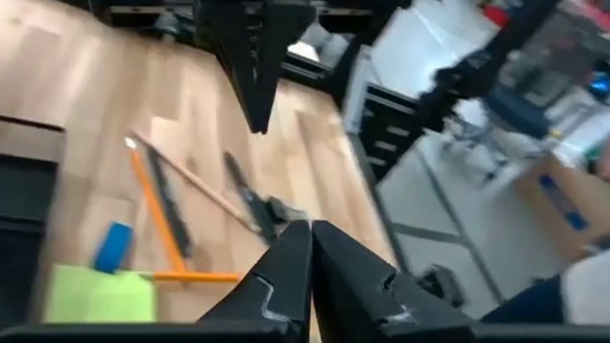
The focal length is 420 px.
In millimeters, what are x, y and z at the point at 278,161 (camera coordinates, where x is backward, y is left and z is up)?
(-564, 38, 14)

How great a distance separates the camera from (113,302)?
31.3cm

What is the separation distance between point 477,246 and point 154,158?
2.208 m

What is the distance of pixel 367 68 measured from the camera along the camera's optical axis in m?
0.735

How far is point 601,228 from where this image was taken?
2482 millimetres

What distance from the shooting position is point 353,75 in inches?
28.75

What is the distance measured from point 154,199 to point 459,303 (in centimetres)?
34.1

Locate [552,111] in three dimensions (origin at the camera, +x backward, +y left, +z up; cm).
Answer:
(-311.0, -179.4, 43.8)

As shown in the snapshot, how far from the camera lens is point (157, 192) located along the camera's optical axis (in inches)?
16.67

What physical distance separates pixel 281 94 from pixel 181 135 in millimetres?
239

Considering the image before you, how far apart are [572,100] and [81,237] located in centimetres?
346.8

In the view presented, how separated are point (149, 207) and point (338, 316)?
0.367 metres

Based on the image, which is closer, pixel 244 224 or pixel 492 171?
pixel 244 224

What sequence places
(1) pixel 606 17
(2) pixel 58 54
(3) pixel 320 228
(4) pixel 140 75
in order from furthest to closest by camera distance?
(1) pixel 606 17, (4) pixel 140 75, (2) pixel 58 54, (3) pixel 320 228

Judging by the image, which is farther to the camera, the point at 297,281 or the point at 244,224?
the point at 244,224

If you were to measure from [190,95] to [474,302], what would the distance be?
1.812m

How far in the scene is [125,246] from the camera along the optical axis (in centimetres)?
35.8

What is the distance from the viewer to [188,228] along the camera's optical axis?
0.413m

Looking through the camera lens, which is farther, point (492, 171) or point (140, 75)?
point (492, 171)

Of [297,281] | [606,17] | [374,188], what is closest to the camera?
[297,281]

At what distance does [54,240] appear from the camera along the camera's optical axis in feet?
1.099

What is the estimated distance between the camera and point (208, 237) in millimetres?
418

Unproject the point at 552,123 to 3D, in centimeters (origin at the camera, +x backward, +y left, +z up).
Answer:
(-294.9, -170.1, 32.7)
